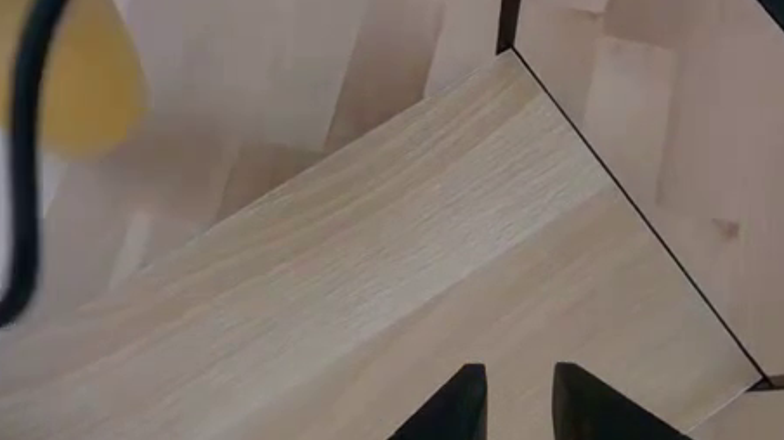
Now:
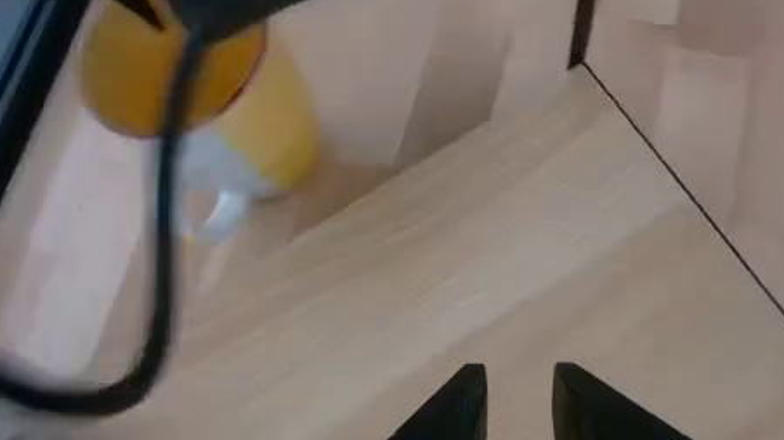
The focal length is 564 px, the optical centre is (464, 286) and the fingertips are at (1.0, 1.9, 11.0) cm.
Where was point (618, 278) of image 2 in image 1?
[546, 262]
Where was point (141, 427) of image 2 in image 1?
[44, 425]
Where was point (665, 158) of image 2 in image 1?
[592, 145]
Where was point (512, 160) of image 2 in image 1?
[442, 143]
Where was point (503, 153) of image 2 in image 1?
[434, 136]
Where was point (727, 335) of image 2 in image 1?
[650, 317]
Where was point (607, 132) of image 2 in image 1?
[537, 117]
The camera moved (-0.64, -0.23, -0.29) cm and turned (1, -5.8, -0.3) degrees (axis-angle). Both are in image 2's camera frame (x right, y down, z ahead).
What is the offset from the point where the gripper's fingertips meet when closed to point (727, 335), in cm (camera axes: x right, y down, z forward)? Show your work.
In image 1: (650, 317)
Lens distortion: small, but there's too little parallax to triangulate reliably
Depth ≈ 25.4 cm
Right of the camera = (x − centre x) × depth / focal length = (727 − 464) × 25.4 / 564 = 11.8 cm
Down from the camera = (y − centre y) × depth / focal length = (335 − 286) × 25.4 / 564 = 2.2 cm
From the fingertips = (right, down, depth) − fingertips = (11.8, 2.2, 25.4) − (1.0, 1.9, 11.0) = (10.8, 0.3, 14.4) cm
Between the fingers? no
